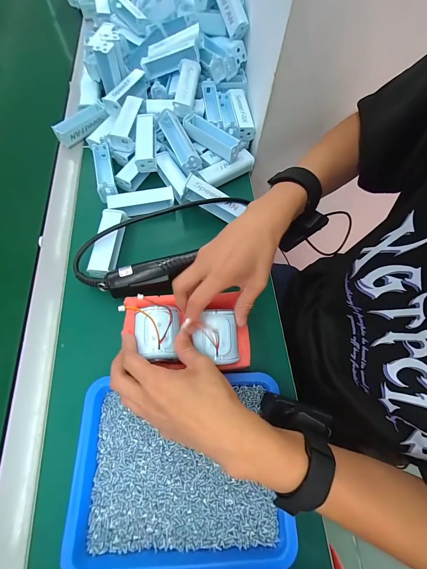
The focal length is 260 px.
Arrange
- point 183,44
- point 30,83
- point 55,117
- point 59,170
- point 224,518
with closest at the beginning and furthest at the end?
point 224,518 → point 183,44 → point 59,170 → point 30,83 → point 55,117

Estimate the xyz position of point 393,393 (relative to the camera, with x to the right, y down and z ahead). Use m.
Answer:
(0.183, 0.111, 0.262)

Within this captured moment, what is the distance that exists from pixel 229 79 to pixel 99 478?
2.119ft

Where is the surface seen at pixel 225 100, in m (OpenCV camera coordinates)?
(0.023, -0.345, 0.483)

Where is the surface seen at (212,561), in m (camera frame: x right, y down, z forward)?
(-0.001, 0.258, 0.241)

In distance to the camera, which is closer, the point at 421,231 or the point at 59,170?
the point at 421,231

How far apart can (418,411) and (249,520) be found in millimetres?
196

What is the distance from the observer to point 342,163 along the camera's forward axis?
1.085ft

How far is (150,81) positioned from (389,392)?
628 mm

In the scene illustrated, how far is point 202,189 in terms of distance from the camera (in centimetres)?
38.8

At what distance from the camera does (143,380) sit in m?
0.23

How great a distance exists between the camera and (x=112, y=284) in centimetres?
32.9

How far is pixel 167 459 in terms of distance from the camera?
28.2cm

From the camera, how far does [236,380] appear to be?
30.3cm

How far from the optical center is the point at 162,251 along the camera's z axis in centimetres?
41.7

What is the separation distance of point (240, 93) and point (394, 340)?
48.0 cm

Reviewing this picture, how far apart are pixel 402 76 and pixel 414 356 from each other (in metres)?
0.30

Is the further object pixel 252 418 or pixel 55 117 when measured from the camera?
pixel 55 117

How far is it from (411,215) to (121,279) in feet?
1.04

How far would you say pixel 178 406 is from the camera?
21.5 cm

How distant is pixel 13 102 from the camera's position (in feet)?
3.90

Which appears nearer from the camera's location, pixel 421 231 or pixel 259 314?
pixel 421 231

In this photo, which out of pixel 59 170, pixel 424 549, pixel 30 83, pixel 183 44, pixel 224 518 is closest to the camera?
pixel 424 549
